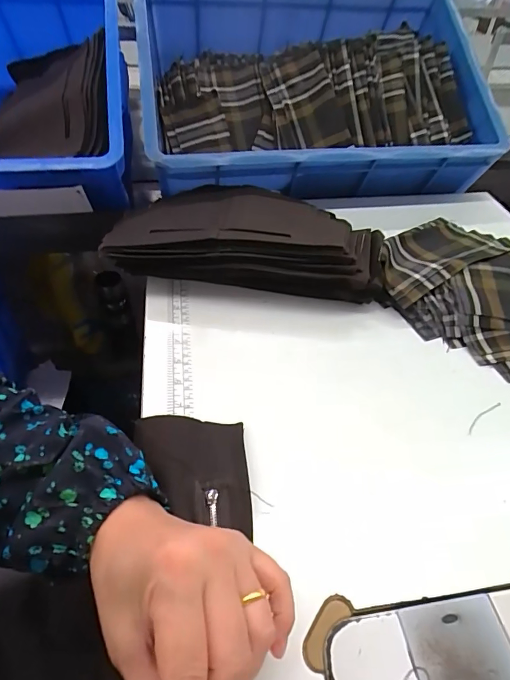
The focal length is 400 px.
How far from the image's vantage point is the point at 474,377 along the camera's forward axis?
39.3 centimetres

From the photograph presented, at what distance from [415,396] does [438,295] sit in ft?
0.430

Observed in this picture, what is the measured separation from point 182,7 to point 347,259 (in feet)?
1.919

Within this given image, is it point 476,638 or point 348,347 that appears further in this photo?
point 348,347

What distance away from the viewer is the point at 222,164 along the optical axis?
536 mm

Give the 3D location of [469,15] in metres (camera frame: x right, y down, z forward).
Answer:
(0.845, -1.276, 1.583)

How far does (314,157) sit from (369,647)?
0.533 metres

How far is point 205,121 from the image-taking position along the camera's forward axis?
0.592 meters

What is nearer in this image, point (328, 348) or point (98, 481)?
point (98, 481)

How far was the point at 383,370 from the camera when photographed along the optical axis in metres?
0.395

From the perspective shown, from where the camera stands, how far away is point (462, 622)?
258mm

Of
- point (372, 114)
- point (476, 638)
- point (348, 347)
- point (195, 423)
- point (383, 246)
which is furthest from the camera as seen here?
point (372, 114)

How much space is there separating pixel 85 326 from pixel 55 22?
1.947ft

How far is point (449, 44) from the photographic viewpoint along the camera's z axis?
2.188 ft

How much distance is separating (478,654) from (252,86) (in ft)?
2.342

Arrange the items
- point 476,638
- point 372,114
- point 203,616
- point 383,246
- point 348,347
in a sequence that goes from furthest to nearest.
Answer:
point 372,114
point 383,246
point 348,347
point 476,638
point 203,616

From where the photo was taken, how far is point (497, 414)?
0.364 metres

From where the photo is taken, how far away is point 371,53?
0.637 metres

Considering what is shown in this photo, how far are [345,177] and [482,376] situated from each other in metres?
0.354

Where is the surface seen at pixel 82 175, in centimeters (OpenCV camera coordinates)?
(-21.4, -20.5, 50.1)

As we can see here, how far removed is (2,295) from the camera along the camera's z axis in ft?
2.494

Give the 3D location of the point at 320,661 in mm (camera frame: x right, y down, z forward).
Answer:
(40, 193, 243)
